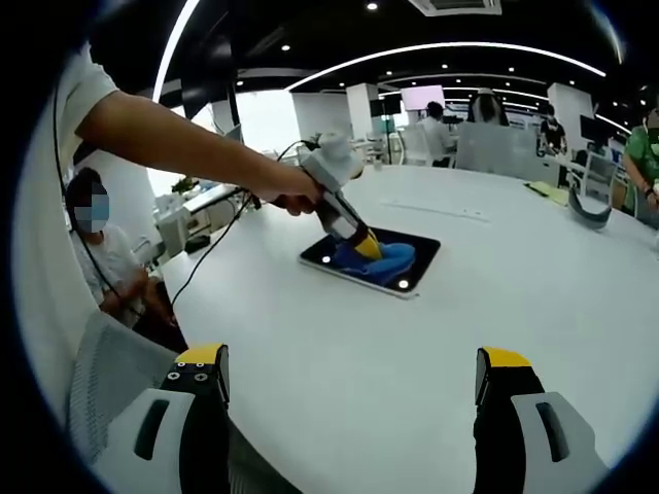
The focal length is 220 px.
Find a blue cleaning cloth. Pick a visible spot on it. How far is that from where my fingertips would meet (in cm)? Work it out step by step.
Where the fingertips would meet: pixel (358, 338), depth ≈ 12.8 cm
Blue cleaning cloth: pixel (399, 256), depth ≈ 32.7 cm
Forward = object depth - fingertip depth = 32.7 - 12.8 = 19.9 cm
Right of the fingertips ≈ 7.9 cm
Down from the fingertips ≈ -4.6 cm
Distance = √(forward² + right² + down²) = √(19.9² + 7.9² + (-4.6)²) = 21.9 cm
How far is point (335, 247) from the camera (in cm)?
42.1
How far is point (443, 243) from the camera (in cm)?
37.2
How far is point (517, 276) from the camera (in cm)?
25.2
